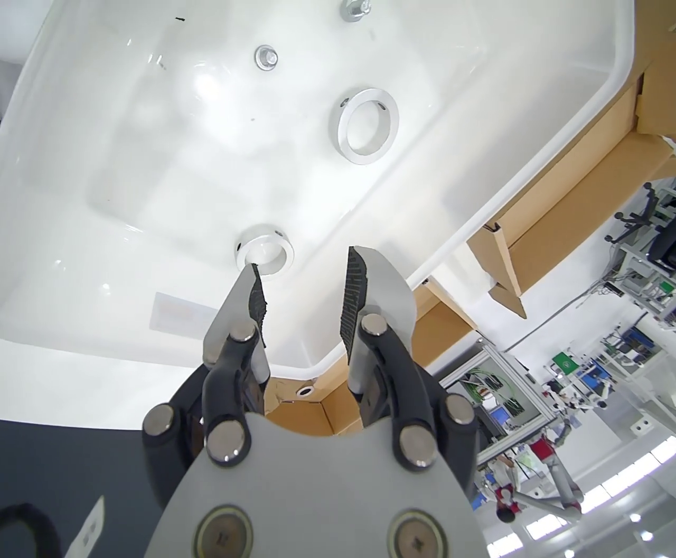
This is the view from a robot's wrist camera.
Give me the range from the camera to the spot at pixel (444, 375). Report lengths in centimetres. Reply in plain English.
Answer:
Relative to the camera, the spot at pixel (444, 375) sits at a depth of 303.8 cm.
Tell me how far into the scene the shallow white tray at (79, 275) sits, measured from the camera. Report lengths in centimetres. Reply in plain English. If something is missing from the image, reply 'skip'.
Answer:
The picture puts the shallow white tray at (79, 275) at a depth of 18.6 cm.
